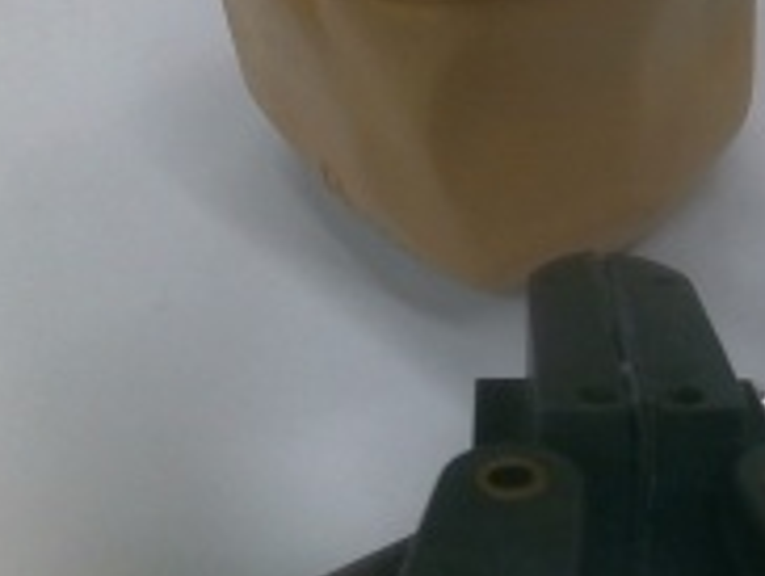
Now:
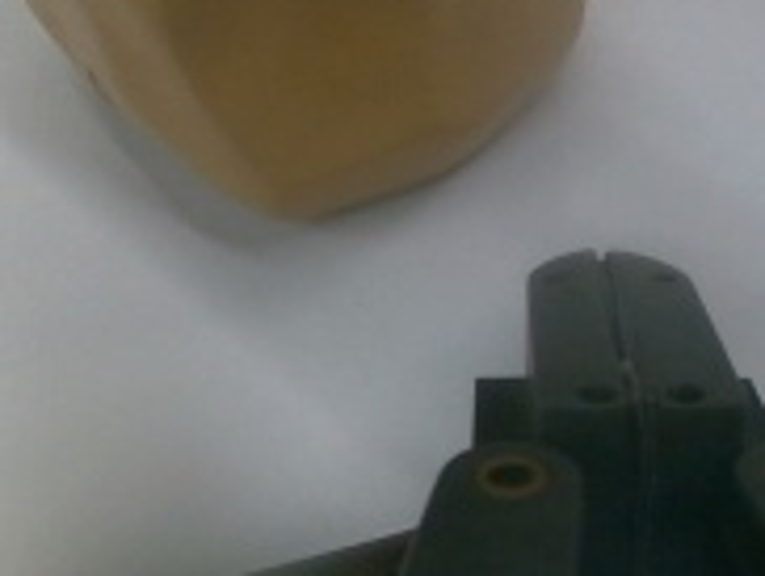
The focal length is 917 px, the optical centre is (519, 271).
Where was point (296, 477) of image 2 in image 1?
hidden
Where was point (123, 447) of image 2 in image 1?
[354, 496]
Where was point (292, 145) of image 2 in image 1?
[512, 225]
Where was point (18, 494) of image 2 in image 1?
[264, 537]
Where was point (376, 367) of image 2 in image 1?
hidden
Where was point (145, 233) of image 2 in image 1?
[358, 306]
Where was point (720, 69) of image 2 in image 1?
out of view
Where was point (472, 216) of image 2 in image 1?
hidden
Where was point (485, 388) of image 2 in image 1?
on the gripper
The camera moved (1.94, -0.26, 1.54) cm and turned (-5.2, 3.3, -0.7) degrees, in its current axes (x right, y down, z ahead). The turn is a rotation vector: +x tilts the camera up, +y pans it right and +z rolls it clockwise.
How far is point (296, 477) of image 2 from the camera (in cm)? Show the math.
In image 1: hidden, so can't triangulate
Depth by eye ≈ 11.7 cm
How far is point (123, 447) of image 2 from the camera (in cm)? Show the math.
In image 1: (354, 496)
Lens distortion: small
Without the rotation = (354, 496) rotated by (5.2, -3.3, 0.7) degrees = (300, 409)
Disparity in x = 300 - 123 = 177 px
Pixels from centre = 300 - 519 = -219 px
Depth = (focal length × move right - pixels from centre × move ahead) / disparity = (917 × 1.94 - (-219) × 1.54) / 177 = (1778.98 - (-337.26)) / 177 = 2116.24 / 177 = 12.0 cm
